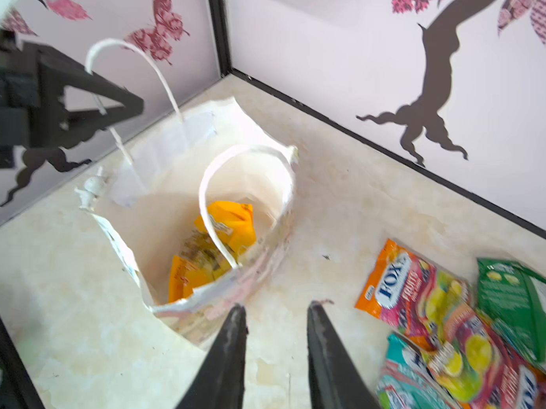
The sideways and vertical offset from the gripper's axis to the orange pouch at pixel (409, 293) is 21.0 centimeters right and 26.3 centimeters down.
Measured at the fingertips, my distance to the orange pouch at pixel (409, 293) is 40.9 centimeters.
